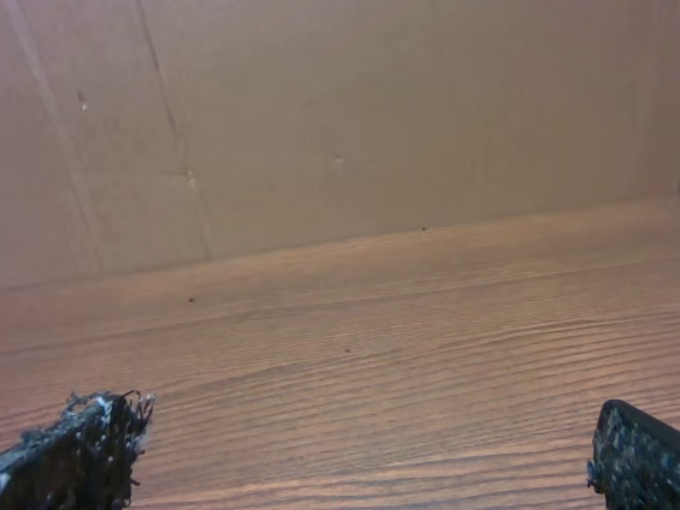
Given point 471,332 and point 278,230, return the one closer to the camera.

point 471,332

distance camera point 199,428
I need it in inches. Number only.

14.3

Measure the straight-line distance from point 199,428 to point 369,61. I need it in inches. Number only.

17.2

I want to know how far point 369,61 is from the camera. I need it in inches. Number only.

21.7

